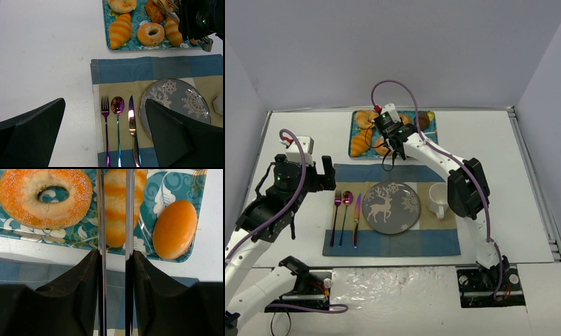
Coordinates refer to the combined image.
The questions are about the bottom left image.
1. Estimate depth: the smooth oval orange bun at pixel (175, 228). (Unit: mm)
243mm.
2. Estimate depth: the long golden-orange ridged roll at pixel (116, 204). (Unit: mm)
221mm.
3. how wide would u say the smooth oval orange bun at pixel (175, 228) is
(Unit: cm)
5.5cm.
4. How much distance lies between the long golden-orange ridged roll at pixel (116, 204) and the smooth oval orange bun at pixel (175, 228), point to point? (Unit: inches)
3.3in.
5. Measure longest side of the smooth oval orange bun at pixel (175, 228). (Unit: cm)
8.3cm.
